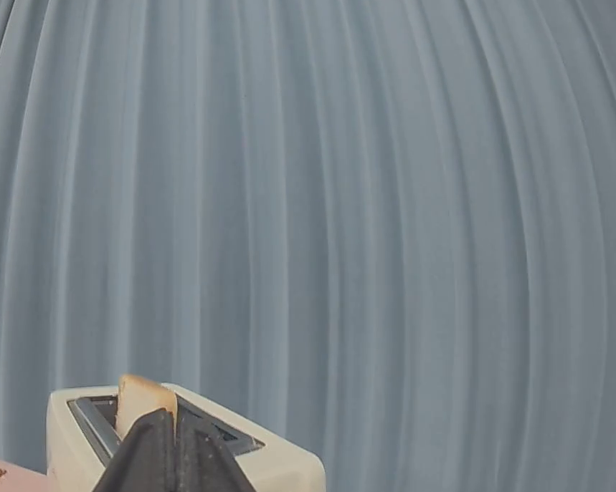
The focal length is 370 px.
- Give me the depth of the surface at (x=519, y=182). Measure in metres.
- 0.86 m
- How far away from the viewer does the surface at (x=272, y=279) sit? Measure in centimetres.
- 83 cm
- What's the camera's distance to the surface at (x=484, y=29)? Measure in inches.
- 34 in
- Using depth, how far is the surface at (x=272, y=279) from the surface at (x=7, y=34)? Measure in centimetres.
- 133 cm
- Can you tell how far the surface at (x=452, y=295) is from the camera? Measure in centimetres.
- 83 cm
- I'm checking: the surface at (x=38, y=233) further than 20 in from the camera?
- Yes
